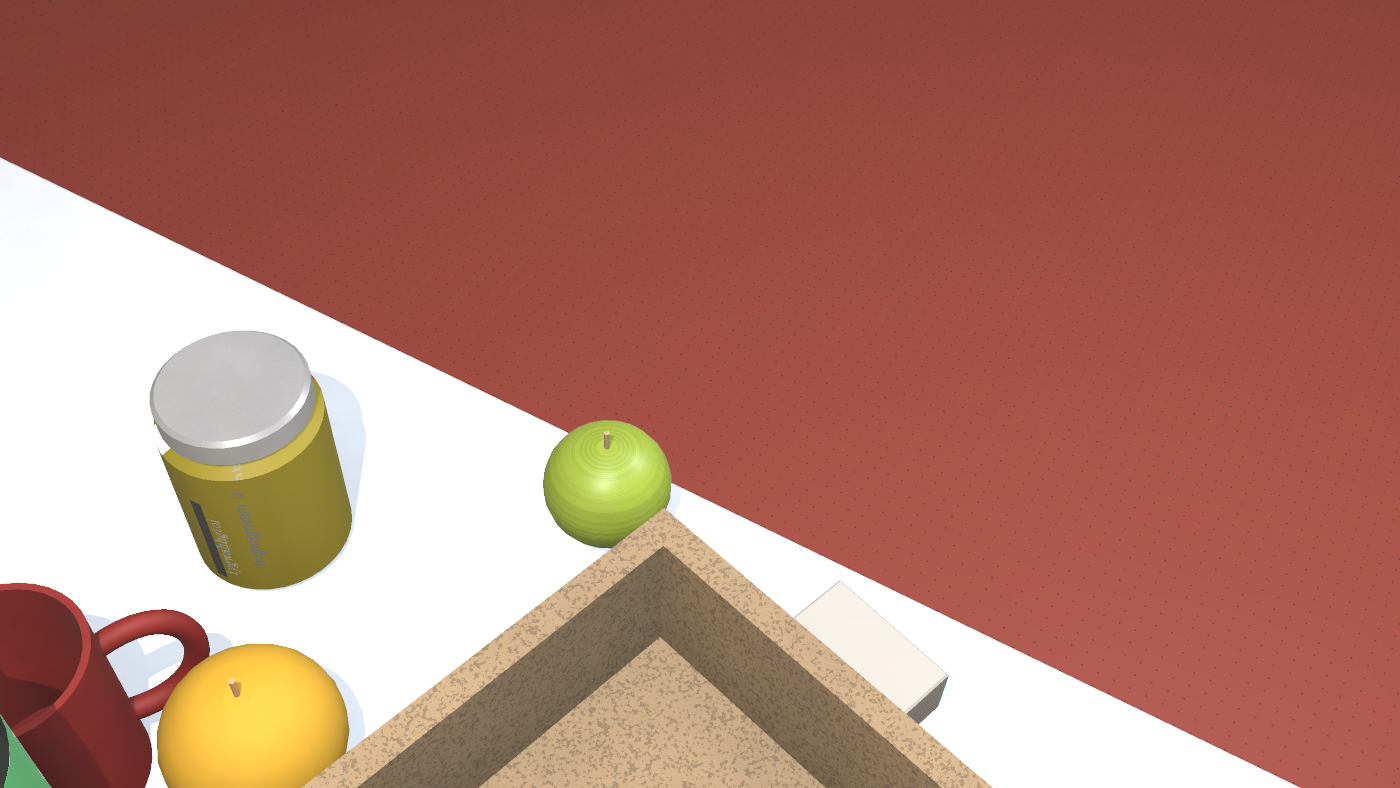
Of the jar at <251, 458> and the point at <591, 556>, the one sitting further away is the point at <591, 556>.
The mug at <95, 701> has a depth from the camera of 0.530 meters.
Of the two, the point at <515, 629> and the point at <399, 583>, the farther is the point at <399, 583>.
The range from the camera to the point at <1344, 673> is 1.335 meters.
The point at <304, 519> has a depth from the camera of 0.618 meters.
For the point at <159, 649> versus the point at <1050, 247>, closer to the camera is the point at <159, 649>.
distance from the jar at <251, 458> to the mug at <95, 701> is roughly 0.110 meters
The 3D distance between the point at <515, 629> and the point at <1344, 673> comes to 1.049 meters.
